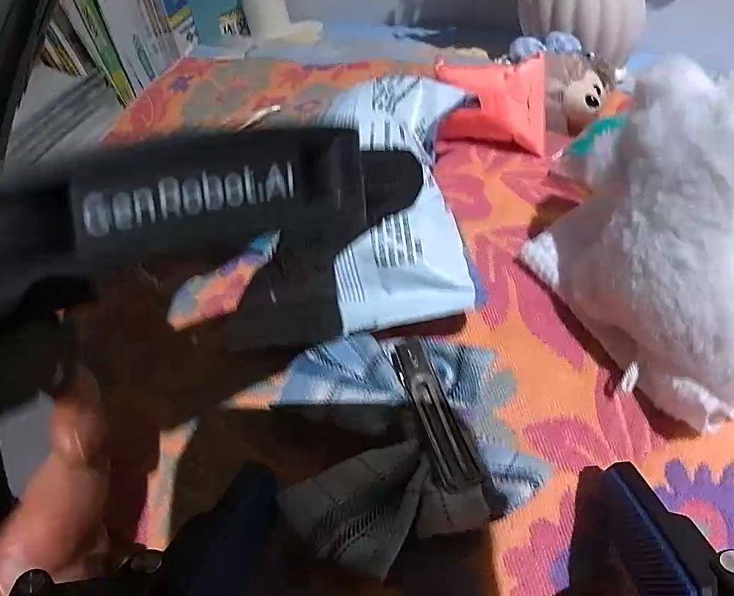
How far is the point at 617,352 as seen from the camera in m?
0.125

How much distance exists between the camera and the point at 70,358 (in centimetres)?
9.1

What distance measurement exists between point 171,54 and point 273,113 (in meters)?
0.289

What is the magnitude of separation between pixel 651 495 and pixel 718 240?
64 millimetres

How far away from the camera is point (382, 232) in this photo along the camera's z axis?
13.8cm

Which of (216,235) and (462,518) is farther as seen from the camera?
(462,518)

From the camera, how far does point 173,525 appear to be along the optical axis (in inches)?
4.91

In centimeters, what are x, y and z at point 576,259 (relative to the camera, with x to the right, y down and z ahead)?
(6.9, -1.4, 13.9)

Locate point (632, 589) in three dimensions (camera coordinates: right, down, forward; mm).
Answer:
(67, 75, 84)

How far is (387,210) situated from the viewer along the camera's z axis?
5.42 inches

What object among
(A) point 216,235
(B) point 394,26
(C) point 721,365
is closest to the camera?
(A) point 216,235

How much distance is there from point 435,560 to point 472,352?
0.062 metres

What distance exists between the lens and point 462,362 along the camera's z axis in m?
0.133

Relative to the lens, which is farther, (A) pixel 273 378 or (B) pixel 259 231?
(A) pixel 273 378

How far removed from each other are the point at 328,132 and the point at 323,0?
0.531 m

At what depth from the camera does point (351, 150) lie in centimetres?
8.1

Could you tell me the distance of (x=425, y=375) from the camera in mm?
128

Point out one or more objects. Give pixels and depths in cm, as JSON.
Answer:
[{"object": "plaid hair bow", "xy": [398, 486], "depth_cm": 11.2}]
